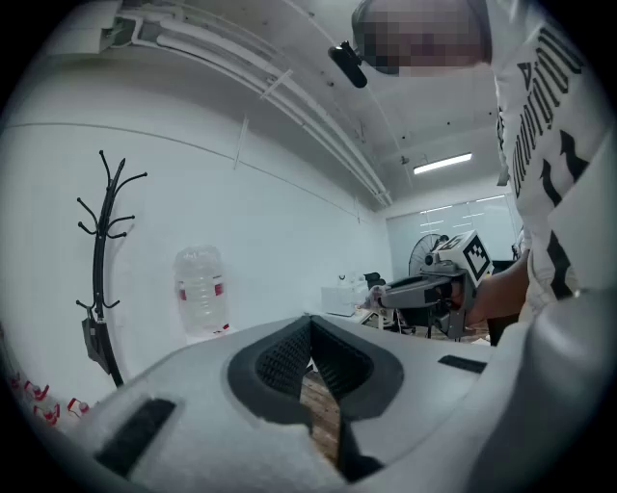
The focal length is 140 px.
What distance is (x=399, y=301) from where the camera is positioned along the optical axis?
6.70 inches

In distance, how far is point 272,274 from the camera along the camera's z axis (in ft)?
4.195

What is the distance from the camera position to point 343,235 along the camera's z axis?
92.50 inches

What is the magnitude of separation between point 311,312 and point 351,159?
7.260 ft

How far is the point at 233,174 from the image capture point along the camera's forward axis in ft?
3.659

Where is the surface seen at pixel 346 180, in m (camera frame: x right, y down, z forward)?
(0.786, -1.349, 2.817)

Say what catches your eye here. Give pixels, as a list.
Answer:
- coat stand (101, 251)
- water bottle (200, 288)

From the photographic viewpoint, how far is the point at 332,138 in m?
1.615

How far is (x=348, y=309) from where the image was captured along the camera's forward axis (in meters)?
1.158

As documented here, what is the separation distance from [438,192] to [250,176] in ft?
13.795

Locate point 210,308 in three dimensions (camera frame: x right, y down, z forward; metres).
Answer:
(-0.518, 0.335, 0.651)

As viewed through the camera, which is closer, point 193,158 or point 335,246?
point 193,158

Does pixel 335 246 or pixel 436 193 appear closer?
pixel 335 246

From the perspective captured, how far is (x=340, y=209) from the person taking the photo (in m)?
2.426

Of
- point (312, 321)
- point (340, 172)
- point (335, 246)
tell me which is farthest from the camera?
point (340, 172)

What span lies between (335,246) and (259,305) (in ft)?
4.445

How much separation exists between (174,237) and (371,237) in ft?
11.682

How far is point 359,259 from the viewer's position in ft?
8.693
